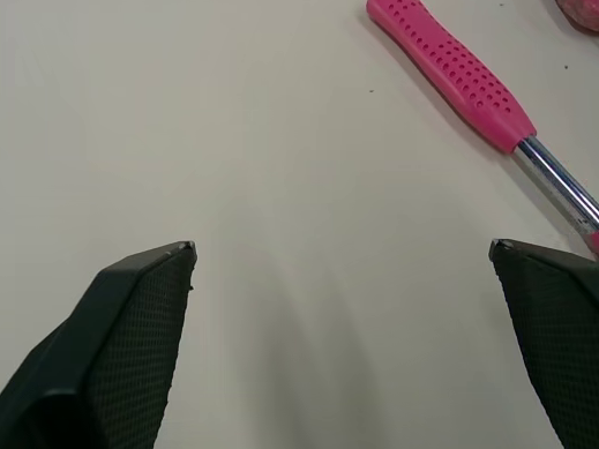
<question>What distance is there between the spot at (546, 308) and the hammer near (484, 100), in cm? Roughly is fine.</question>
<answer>Approx. 13cm.</answer>
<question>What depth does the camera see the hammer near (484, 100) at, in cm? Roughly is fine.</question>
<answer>Approx. 19cm.</answer>
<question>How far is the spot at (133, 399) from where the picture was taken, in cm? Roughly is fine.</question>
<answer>Approx. 7cm.</answer>
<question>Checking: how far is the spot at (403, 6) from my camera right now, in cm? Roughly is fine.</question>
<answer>Approx. 22cm.</answer>
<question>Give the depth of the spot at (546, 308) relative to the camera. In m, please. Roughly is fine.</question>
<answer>Approx. 0.08m.</answer>
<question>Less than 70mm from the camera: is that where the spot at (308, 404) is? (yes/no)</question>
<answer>No.</answer>
